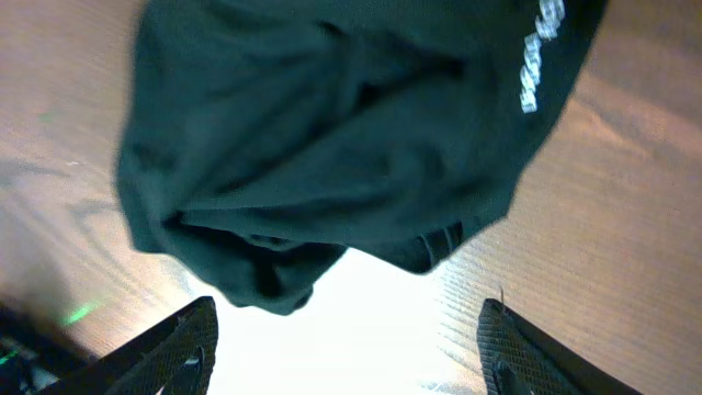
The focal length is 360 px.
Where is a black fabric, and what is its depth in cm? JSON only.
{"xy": [330, 133], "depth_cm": 18.2}
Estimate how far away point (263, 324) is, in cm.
29.7
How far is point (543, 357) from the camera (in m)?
0.064
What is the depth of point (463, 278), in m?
0.238
